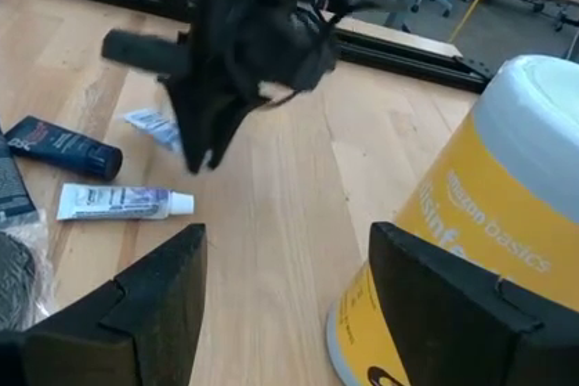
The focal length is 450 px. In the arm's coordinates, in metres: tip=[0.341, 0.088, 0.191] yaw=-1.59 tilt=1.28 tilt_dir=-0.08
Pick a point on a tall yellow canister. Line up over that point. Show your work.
Tall yellow canister: pixel (547, 198)
Going straight down, the gripper lands: below the image
Error right in the image ~ 0.110 m
Error up in the image ~ 0.052 m
Image right, in the arm's axes = (cos(yaw), sin(yaw)) = (cos(-1.59), sin(-1.59)) = (-0.019, -1.000)
Image up, in the arm's axes = (-sin(yaw), cos(yaw)) = (1.000, -0.019)
Move = error right * image right + error up * image up = 0.110 * (-0.019, -1.000) + 0.052 * (1.000, -0.019) = (0.050, -0.111) m
Goal = tip + move = (0.341, 0.088) + (0.050, -0.111) = (0.391, -0.023) m
Length of the move = sqrt(0.050**2 + (-0.111)**2) = 0.122 m
Lined up to begin with (within 0.02 m)? 0.122 >= 0.02, so no
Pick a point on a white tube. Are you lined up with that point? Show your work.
White tube: pixel (90, 202)
Going straight down, the gripper lands: below the image
Error right in the image ~ -0.092 m
Error up in the image ~ 0.173 m
Image right, in the arm's axes = (cos(yaw), sin(yaw)) = (cos(-1.59), sin(-1.59)) = (-0.019, -1.000)
Image up, in the arm's axes = (-sin(yaw), cos(yaw)) = (1.000, -0.019)
Move = error right * image right + error up * image up = -0.092 * (-0.019, -1.000) + 0.173 * (1.000, -0.019) = (0.175, 0.089) m
Goal = tip + move = (0.341, 0.088) + (0.175, 0.089) = (0.516, 0.177) m
Length of the move = sqrt(0.175**2 + 0.089**2) = 0.196 m
Lined up (within 0.02 m)? 0.196 >= 0.02, so no
